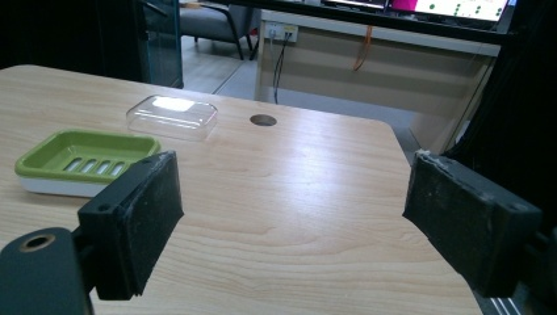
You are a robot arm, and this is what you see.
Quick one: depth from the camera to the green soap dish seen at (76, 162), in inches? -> Roughly 13.6 in
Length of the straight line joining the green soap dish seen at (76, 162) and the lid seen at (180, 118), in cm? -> Roughly 14.5 cm
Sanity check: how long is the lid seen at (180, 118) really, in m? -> Roughly 0.130 m
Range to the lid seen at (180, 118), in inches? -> Roughly 17.0 in
